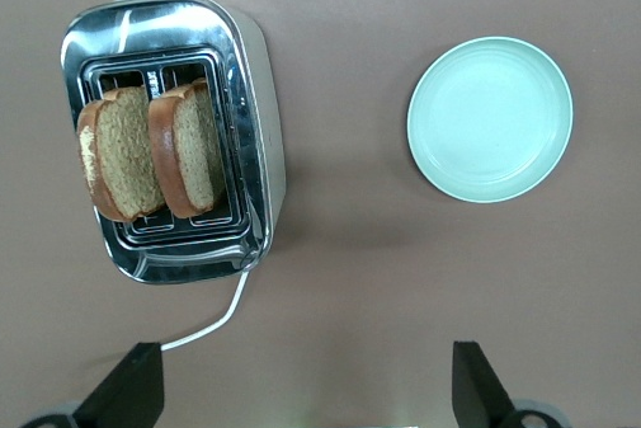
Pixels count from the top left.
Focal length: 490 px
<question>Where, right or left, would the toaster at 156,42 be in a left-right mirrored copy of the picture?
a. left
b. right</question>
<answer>b. right</answer>
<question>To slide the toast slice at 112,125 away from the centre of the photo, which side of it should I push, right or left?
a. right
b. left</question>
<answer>a. right</answer>
